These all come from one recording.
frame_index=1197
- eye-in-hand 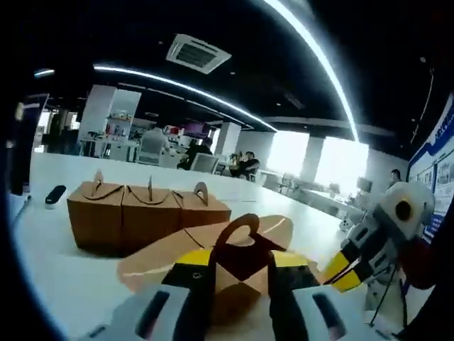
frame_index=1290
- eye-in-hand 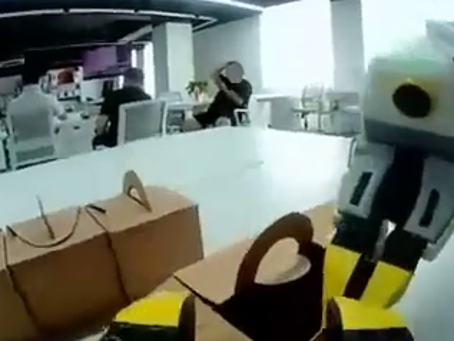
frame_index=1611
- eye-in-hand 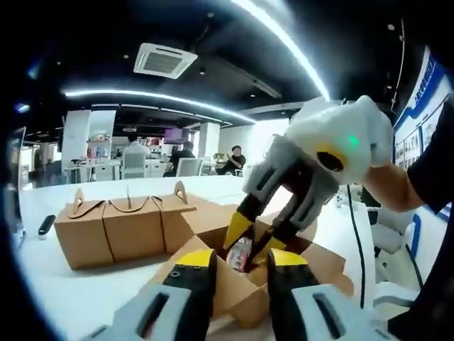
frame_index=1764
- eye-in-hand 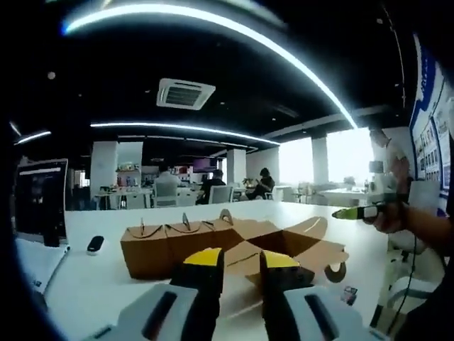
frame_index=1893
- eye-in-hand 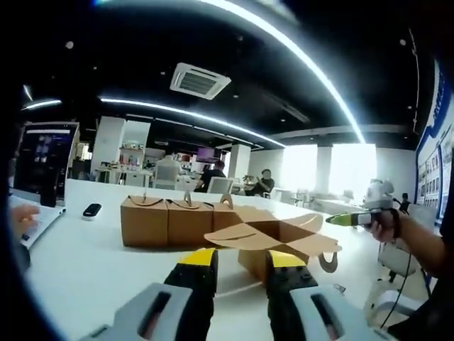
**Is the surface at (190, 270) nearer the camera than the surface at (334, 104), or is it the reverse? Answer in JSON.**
{"value": "surface at (190, 270)"}

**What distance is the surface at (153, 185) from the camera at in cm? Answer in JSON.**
{"value_cm": 246}

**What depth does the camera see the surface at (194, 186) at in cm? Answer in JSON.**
{"value_cm": 307}

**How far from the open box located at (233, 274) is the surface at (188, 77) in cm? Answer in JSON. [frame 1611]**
{"value_cm": 339}

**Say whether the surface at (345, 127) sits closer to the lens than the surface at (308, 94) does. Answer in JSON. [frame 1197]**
{"value": false}

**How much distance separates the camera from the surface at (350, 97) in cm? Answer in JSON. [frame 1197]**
{"value_cm": 181}

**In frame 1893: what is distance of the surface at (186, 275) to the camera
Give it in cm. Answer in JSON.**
{"value_cm": 7}

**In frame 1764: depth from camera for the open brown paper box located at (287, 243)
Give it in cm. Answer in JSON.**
{"value_cm": 28}

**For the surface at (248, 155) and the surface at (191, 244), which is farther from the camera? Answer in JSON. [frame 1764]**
{"value": "surface at (248, 155)"}

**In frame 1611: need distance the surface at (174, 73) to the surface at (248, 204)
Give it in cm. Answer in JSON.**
{"value_cm": 291}

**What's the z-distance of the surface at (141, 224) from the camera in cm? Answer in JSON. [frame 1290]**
{"value_cm": 26}

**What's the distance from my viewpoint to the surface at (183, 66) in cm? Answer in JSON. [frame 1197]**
{"value_cm": 220}

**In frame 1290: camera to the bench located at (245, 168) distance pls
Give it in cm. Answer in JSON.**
{"value_cm": 72}

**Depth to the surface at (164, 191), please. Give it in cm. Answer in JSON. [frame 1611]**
{"value_cm": 64}

